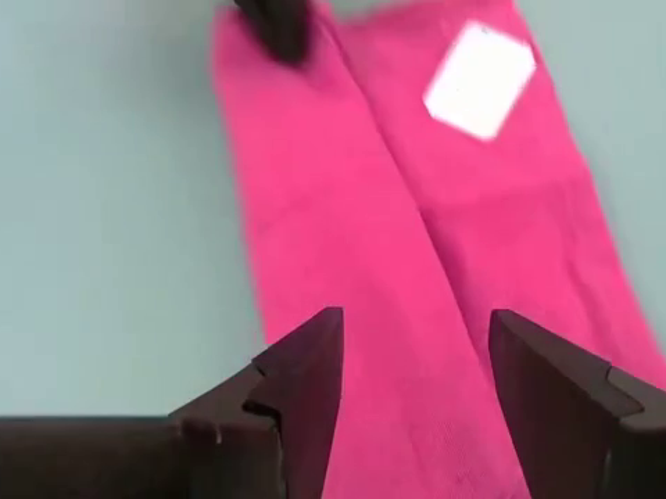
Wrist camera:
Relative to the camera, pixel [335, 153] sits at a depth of 22.8 centimeters.
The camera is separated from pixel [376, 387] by 18.5 centimeters.
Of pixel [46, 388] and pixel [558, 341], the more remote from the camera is pixel [46, 388].
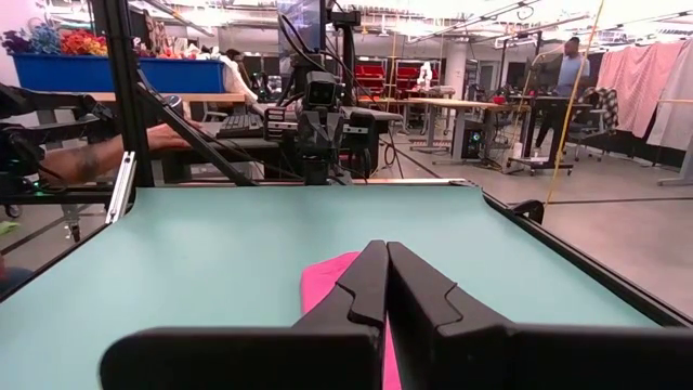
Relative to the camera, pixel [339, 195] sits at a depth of 75.2 centimeters.
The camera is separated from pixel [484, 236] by 58.8 centimeters.
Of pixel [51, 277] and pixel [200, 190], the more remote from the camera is pixel [200, 190].
